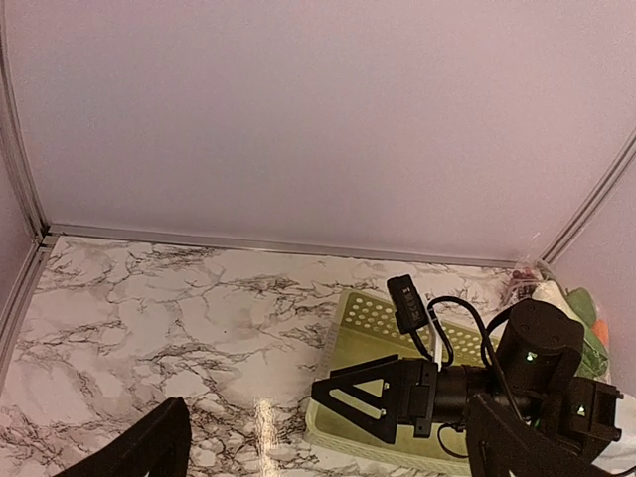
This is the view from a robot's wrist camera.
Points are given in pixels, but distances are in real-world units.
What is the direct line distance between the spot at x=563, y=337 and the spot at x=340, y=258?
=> About 0.436 meters, straight-line.
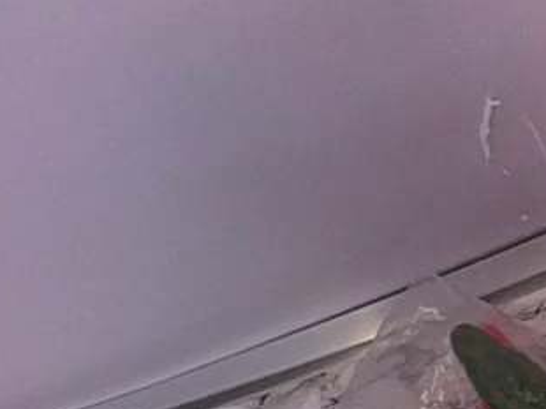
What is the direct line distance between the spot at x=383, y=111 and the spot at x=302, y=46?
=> About 0.046 meters, straight-line.
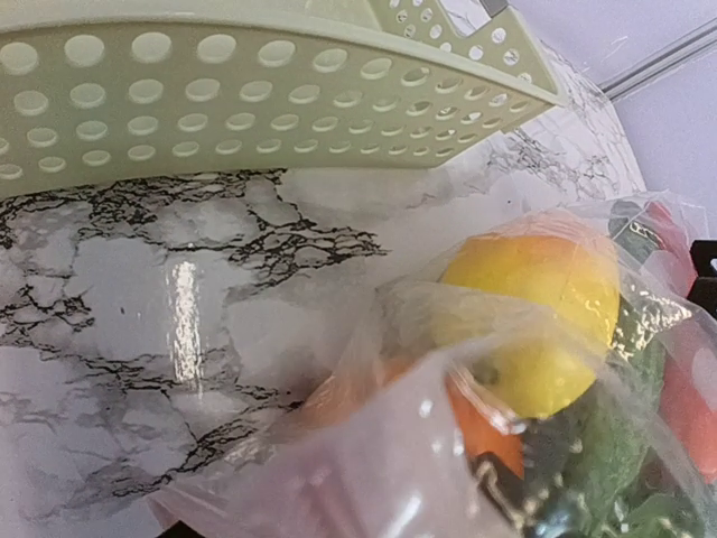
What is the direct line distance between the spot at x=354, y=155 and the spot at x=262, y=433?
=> About 0.114 meters, straight-line.
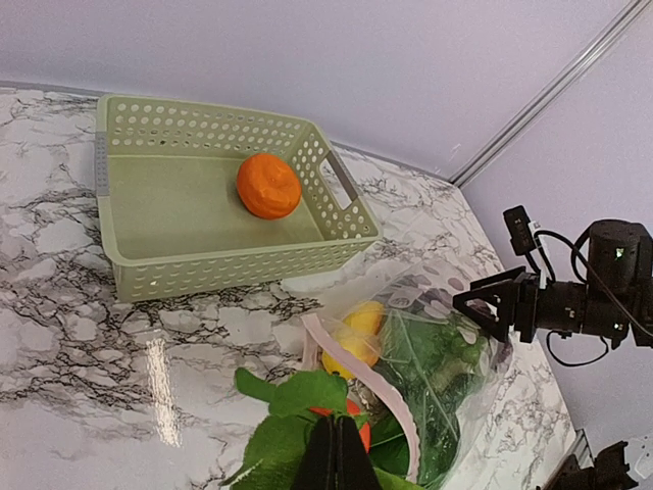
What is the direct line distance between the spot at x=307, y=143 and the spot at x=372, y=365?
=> About 0.318 meters, straight-line.
